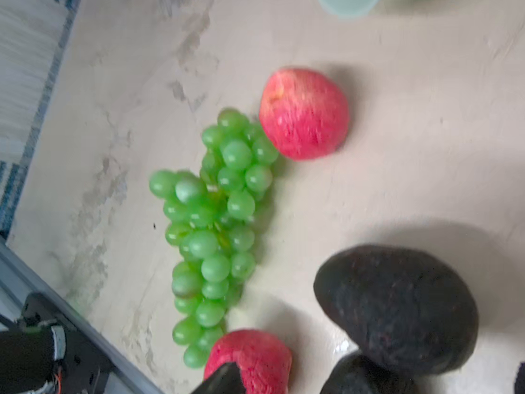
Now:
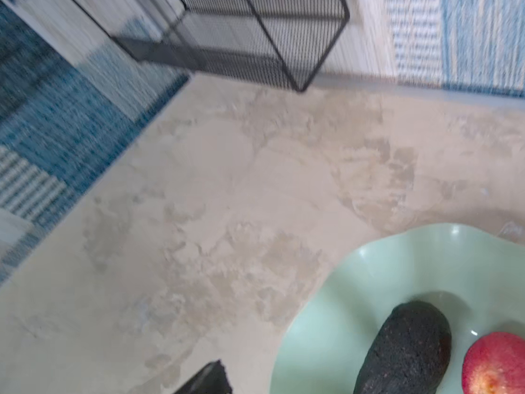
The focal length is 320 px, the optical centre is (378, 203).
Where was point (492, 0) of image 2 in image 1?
out of view
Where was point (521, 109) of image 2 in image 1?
out of view
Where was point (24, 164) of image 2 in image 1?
out of view
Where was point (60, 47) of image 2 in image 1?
out of view
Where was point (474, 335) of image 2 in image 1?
out of view
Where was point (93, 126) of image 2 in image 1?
out of view
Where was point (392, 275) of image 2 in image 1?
out of view
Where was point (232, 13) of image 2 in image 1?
out of view
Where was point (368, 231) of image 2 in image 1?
out of view
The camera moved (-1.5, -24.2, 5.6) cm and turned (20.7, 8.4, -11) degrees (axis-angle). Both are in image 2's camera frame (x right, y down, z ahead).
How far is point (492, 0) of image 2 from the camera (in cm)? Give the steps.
Same point in image 1: out of view, so can't triangulate
Estimated depth ≈ 33.3 cm
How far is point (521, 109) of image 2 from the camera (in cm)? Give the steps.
Same point in image 1: out of view, so can't triangulate
Estimated depth ≈ 36.8 cm
